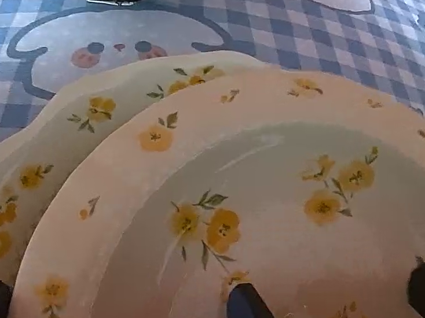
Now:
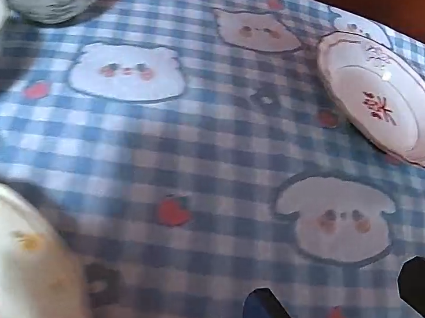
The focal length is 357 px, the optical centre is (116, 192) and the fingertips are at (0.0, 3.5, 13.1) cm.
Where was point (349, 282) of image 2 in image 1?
out of view
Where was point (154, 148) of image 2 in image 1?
[379, 59]
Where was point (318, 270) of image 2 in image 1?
out of view
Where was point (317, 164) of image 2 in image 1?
out of view
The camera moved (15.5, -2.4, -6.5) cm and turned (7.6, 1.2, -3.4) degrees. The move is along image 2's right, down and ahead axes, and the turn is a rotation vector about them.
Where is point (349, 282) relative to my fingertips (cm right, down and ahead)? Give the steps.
In image 1: out of view, so can't triangulate
Depth by eye: about 21.3 cm
Right of the camera: about 16.8 cm
Down from the camera: about 6.6 cm
From the fingertips = (right, down, depth) - fingertips = (16.8, 6.6, 21.3) - (0.0, 3.5, 13.1) = (16.8, 3.1, 8.2) cm
Is that point where the fingertips would close? no
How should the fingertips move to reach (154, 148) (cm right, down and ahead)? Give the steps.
In image 1: (379, 59)
Lens distortion: too large to triangulate
Depth by eye: about 26.4 cm
Right of the camera = (x - centre x) * depth / focal length = (154 - 116) * 26.4 / 357 = 2.8 cm
Down from the camera = (y - centre y) * depth / focal length = (148 - 192) * 26.4 / 357 = -3.3 cm
From the fingertips = (right, down, depth) - fingertips = (2.8, -3.3, 26.4) - (0.0, 3.5, 13.1) = (2.8, -6.8, 13.3) cm
Is that point where the fingertips would close? no
